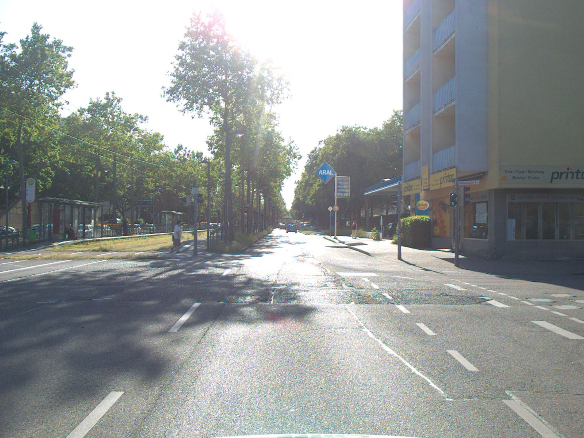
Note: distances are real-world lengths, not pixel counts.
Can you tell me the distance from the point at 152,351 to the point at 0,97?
2930 centimetres

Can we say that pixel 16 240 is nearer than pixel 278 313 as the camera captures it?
No

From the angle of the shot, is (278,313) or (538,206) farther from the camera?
(538,206)

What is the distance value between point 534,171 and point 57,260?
1994cm

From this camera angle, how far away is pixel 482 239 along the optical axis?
27.9 meters

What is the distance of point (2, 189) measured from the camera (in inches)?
2482

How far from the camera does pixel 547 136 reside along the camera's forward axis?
25765mm

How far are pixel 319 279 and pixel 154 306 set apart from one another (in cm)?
632

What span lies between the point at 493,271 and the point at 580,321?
38.0 ft

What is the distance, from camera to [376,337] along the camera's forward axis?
7755mm

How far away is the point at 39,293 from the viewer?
1187 centimetres

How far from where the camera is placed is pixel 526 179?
25.7 meters

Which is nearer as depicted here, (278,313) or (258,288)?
(278,313)

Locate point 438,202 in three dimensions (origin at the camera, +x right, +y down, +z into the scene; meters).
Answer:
(8.66, -0.92, 34.87)

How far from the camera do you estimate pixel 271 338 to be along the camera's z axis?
25.1 feet

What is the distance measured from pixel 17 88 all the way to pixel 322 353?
29.8m

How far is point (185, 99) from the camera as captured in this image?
3581cm

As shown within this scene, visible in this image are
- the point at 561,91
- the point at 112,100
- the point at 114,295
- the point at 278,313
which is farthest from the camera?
the point at 112,100

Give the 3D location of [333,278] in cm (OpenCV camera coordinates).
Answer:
(111, 154, 1594)

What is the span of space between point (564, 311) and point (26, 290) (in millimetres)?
10410

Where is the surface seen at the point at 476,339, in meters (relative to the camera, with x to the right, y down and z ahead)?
(2.40, 1.49, 7.67)

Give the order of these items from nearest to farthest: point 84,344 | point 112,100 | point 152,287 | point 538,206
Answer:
point 84,344 → point 152,287 → point 538,206 → point 112,100

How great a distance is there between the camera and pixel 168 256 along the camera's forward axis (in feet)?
82.6
